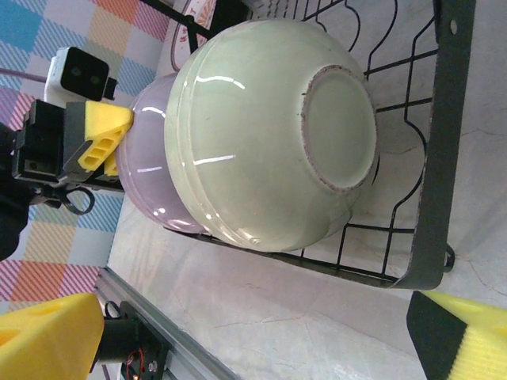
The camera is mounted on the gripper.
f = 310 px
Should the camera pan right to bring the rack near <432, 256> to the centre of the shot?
Yes.
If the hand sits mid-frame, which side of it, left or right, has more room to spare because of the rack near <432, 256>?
Left.
